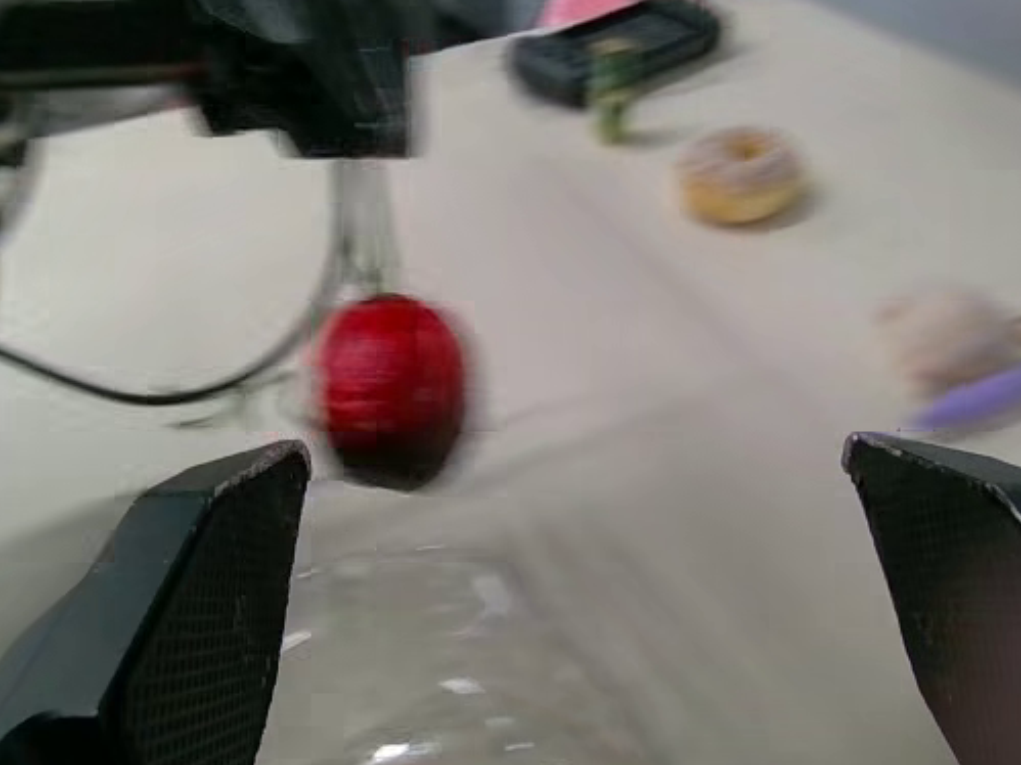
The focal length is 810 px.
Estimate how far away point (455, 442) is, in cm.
11.9
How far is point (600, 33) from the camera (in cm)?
69.7
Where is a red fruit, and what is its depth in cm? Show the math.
Location: (391, 367)
Edges: (391, 295), (391, 487)
Size in the image = 487 − 295 = 192 px
Real size ≈ 2.8 cm
Depth = focal length × real size ÷ size in the image = 810 × 2.8 ÷ 192 = 11.8 cm
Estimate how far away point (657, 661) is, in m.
0.296
